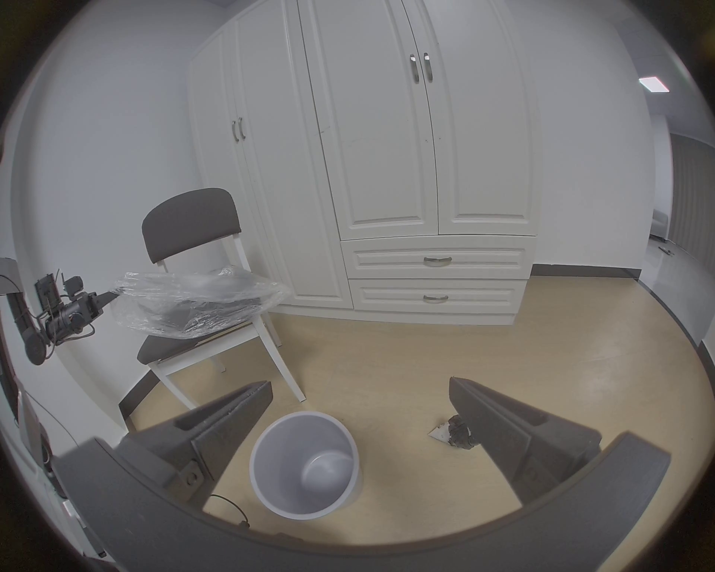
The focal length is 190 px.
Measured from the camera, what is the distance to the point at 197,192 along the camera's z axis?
0.540 meters

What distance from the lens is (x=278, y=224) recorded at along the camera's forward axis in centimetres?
85.9

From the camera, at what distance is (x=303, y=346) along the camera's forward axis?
0.917 meters

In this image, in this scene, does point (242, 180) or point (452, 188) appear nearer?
point (452, 188)

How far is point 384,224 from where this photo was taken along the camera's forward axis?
723mm

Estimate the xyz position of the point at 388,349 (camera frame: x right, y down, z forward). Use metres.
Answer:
(0.135, 0.276, 0.826)

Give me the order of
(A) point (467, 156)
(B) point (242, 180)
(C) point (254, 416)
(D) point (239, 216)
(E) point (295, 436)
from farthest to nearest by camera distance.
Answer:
(D) point (239, 216)
(B) point (242, 180)
(A) point (467, 156)
(E) point (295, 436)
(C) point (254, 416)

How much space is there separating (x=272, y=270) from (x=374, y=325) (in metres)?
0.631

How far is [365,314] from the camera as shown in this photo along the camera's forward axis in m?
1.001

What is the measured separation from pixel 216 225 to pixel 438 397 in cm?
101.8

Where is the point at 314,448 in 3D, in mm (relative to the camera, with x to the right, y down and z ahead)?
(-122, 458, 441)

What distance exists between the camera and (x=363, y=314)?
1.006 metres

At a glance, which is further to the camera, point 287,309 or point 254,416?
point 287,309

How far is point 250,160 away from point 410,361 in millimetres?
1136

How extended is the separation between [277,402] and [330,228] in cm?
73.6

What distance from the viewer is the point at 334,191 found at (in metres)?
0.710

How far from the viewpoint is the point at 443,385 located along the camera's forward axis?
2.029 feet

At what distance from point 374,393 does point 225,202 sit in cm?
90.0

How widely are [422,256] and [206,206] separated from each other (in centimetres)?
85.2

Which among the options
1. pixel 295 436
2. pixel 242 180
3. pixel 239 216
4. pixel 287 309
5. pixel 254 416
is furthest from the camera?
pixel 287 309

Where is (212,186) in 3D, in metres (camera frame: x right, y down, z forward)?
(-0.813, -0.561, 0.843)

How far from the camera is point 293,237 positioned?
87.1cm

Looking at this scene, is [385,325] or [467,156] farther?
[385,325]
